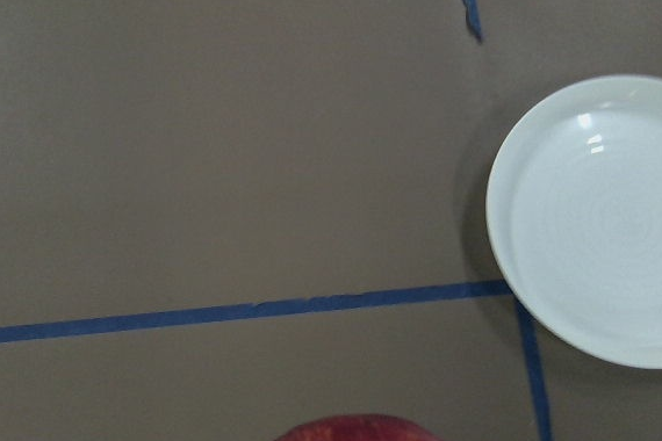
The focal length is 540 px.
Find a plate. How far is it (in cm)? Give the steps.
Position in the image: (585, 190)
Edges: (585, 80), (585, 351)
Apparent size = 351 - 80 = 271 px
Physical size ≈ 17.1 cm
Distance = focal length * physical size / apparent size = 540 * 17.1 / 271 = 34.1 cm
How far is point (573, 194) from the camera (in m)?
0.35
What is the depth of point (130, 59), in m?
0.38
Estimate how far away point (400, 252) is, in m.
0.35
